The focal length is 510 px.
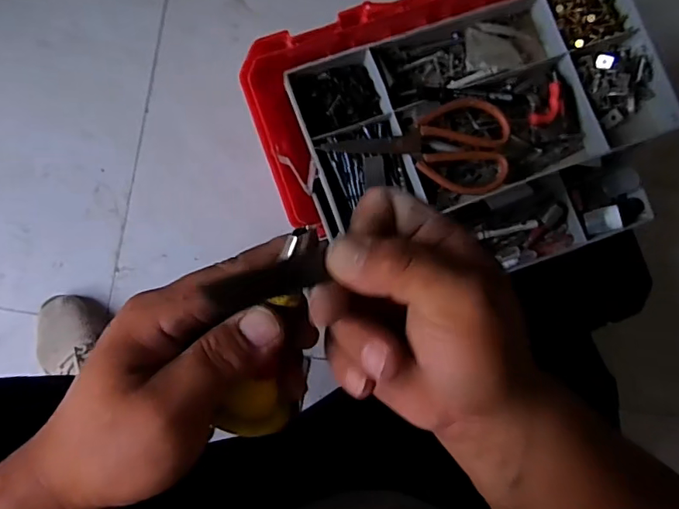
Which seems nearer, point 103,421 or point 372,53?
point 103,421

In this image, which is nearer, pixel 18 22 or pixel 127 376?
pixel 127 376

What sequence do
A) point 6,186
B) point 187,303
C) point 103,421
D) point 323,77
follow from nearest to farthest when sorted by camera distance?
point 103,421, point 187,303, point 323,77, point 6,186

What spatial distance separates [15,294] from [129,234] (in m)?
0.190

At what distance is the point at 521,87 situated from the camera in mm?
601

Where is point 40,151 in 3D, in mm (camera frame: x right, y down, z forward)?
(-479, -165, 792)

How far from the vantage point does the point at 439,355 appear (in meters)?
0.227

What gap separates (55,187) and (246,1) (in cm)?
42.7

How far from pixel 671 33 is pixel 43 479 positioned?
4.745 ft

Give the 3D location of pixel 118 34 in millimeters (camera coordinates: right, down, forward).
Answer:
(-362, -359, 820)

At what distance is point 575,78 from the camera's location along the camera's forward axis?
23.53 inches

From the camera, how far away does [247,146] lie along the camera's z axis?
2.690 feet

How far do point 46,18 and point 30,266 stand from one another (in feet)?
1.335

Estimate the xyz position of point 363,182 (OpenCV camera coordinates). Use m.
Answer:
(0.025, -0.078, 0.560)

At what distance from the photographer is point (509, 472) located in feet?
0.884

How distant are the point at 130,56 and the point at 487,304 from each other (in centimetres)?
80.1

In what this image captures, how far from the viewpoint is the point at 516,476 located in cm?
27.0

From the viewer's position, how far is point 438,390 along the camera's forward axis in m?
0.240

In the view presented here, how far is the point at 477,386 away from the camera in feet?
0.749

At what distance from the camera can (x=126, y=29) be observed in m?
0.820

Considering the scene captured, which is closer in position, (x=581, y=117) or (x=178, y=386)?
(x=178, y=386)

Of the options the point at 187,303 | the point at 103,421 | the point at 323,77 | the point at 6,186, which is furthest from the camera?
the point at 6,186

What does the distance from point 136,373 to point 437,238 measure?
152mm
